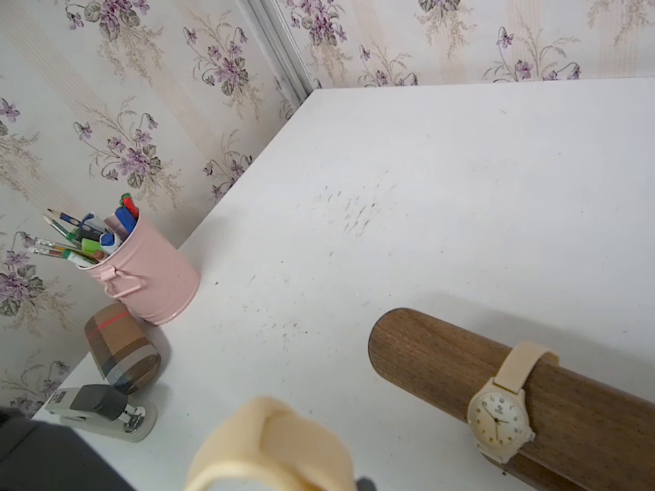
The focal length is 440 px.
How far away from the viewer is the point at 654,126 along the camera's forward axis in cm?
42.6

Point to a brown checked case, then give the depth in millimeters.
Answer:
(119, 352), 509 millimeters

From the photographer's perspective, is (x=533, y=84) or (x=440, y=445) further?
(x=533, y=84)

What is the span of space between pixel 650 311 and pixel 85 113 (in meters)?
0.69

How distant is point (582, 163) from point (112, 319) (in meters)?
0.57

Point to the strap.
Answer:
(268, 447)

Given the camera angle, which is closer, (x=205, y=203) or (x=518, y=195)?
(x=518, y=195)

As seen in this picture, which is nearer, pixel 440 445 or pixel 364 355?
pixel 440 445

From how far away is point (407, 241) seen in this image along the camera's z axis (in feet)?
1.56

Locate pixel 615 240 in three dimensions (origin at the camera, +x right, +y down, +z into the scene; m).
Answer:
(0.246, -0.004, 0.368)

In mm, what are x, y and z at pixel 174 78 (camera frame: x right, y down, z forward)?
(-239, -245, 697)

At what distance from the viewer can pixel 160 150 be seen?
70.0 centimetres

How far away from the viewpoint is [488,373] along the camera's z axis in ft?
0.84

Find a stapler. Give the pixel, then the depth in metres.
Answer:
[106, 411], 0.438 metres

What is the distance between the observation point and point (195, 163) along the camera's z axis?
745 millimetres

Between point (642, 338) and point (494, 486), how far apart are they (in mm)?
146

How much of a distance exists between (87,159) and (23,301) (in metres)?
0.20

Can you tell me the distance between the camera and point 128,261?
1.681ft

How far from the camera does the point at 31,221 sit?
0.59 metres

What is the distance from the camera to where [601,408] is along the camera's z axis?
0.718ft
